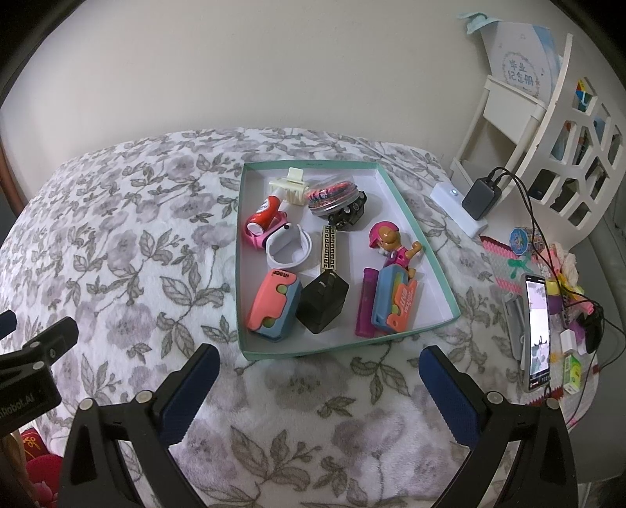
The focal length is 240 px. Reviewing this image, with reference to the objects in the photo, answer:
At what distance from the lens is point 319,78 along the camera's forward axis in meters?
0.412

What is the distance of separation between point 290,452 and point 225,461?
0.063 metres

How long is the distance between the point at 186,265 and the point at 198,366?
0.224 meters

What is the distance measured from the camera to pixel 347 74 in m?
0.400

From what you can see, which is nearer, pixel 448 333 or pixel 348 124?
pixel 448 333

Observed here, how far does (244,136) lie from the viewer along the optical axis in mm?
465

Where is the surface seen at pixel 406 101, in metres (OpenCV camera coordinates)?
(0.215, -0.421, 0.441)

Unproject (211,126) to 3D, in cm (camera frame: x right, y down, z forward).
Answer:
(-27.6, -38.7, 49.5)

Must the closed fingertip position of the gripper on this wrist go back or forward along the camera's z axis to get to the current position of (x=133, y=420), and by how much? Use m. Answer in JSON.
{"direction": "back", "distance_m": 0.080}

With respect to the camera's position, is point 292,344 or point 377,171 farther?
point 377,171

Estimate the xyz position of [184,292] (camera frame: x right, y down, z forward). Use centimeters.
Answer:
(-15.4, 1.9, 25.1)

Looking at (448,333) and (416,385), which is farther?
(448,333)

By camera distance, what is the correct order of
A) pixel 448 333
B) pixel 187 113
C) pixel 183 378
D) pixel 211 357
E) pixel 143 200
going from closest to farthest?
pixel 183 378 < pixel 211 357 < pixel 448 333 < pixel 143 200 < pixel 187 113

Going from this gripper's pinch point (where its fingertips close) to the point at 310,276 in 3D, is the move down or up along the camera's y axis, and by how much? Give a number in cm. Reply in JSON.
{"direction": "up", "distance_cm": 3.5}

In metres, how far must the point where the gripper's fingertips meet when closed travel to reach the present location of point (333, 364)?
0.112

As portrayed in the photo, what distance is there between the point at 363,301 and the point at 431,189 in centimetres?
32.0

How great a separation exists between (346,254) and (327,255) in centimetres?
4.0

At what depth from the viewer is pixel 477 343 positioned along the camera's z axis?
0.253 metres

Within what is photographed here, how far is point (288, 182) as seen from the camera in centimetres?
34.4

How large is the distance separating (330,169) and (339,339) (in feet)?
0.953

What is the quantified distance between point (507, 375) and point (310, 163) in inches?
17.46

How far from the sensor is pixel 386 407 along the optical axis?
0.207 meters

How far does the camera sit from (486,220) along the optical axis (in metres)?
0.352

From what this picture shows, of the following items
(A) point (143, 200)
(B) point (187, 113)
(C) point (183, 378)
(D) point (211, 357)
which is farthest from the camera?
(B) point (187, 113)

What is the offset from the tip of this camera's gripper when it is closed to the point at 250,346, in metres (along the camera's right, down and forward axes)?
(-0.066, 0.033, 0.094)

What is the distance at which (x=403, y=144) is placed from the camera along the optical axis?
53.3 cm

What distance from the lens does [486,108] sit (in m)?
0.375
